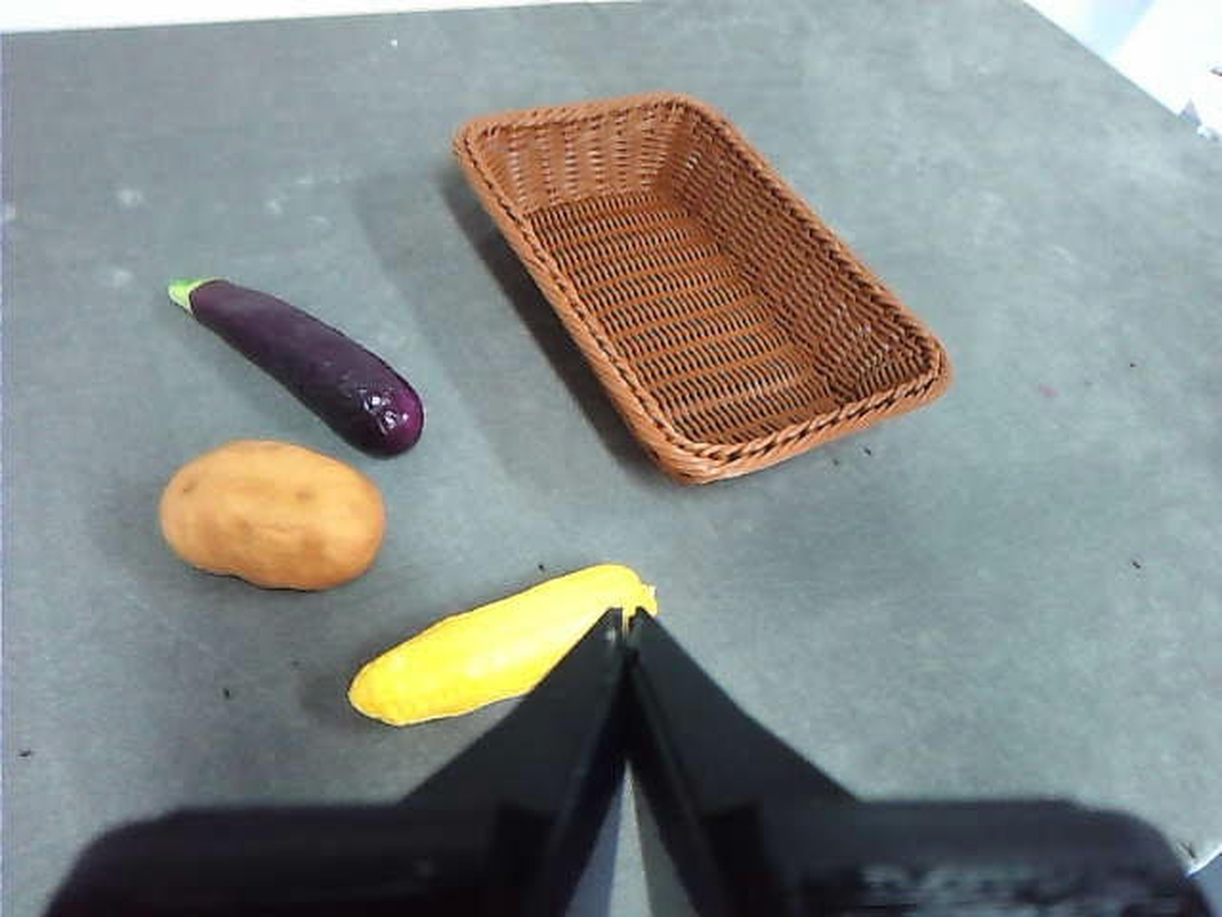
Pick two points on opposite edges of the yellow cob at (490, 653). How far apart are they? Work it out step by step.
Actual size ≈ 13.5 cm
Edges: (352, 704), (654, 594)
Size in pixels = √((654 - 352)² + (704 - 594)²) = 321 px
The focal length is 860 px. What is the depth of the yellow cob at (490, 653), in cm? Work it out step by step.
Depth = focal length × actual size / size in pixels = 860 × 13.5 / 321 = 36.2 cm
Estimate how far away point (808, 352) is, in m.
0.550
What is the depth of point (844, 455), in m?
0.518
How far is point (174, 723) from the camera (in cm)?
35.3
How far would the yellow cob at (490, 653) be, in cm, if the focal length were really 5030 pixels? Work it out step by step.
Depth = focal length × actual size / size in pixels = 5030 × 13.5 / 321 = 211.5 cm
